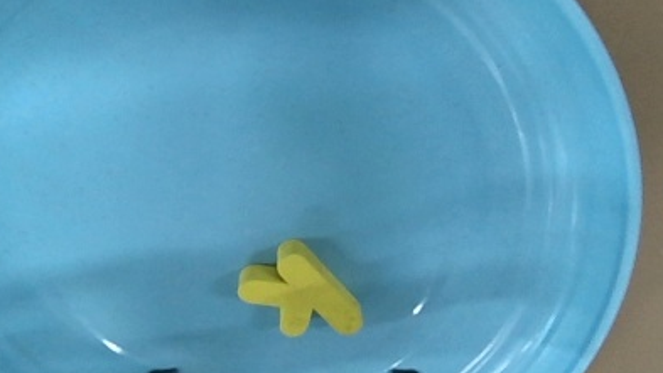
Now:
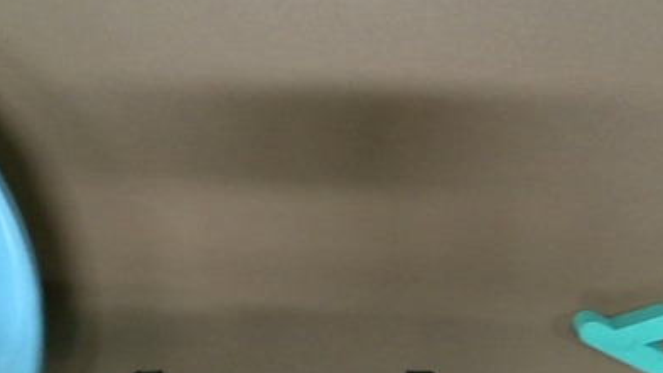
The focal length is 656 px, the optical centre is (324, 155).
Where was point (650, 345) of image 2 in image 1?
out of view
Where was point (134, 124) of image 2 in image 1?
out of view
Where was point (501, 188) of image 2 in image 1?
out of view
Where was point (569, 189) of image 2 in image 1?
out of view
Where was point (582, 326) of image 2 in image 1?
out of view
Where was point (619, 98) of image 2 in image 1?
out of view
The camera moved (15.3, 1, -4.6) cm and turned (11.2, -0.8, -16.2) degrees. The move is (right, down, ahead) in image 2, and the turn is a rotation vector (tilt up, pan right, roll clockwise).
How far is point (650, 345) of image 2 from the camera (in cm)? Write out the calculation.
Same point in image 1: out of view, so can't triangulate
Depth ≈ 21.5 cm
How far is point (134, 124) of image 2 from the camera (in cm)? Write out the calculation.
Same point in image 1: out of view, so can't triangulate
Depth ≈ 20.7 cm
